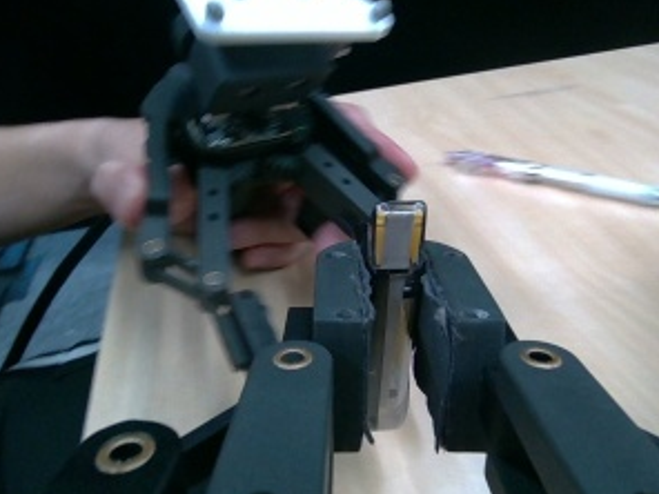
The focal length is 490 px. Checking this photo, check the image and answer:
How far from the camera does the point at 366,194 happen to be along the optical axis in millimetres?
193

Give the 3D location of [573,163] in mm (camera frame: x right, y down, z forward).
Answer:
(169, -58, 329)

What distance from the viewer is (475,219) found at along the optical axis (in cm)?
28.9

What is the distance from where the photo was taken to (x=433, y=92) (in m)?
0.458

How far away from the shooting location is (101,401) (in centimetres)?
21.1

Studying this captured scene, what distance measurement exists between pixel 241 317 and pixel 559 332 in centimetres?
14.4

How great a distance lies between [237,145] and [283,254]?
0.086 m

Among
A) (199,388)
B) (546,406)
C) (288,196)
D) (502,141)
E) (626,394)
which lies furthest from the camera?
(502,141)

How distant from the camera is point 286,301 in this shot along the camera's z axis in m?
0.248

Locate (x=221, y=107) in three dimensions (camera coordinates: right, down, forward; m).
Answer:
(-0.040, -0.052, 0.183)

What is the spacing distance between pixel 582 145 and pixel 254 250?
25.3 cm

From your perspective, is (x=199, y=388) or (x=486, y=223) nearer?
(x=199, y=388)

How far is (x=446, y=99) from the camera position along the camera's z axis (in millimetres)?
442

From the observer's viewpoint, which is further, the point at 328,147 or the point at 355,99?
the point at 355,99

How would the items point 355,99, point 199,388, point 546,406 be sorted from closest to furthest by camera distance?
1. point 546,406
2. point 199,388
3. point 355,99

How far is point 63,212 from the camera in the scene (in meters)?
0.311

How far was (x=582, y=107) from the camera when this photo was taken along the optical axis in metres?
0.400

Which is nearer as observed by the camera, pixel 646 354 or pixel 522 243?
pixel 646 354

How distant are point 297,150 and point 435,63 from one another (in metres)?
0.872

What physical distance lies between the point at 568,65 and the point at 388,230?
487mm

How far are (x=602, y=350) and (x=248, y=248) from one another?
0.564 ft

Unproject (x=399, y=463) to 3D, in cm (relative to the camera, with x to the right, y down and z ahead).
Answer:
(2.6, 7.9, 17.3)

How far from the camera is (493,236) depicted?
0.272 meters
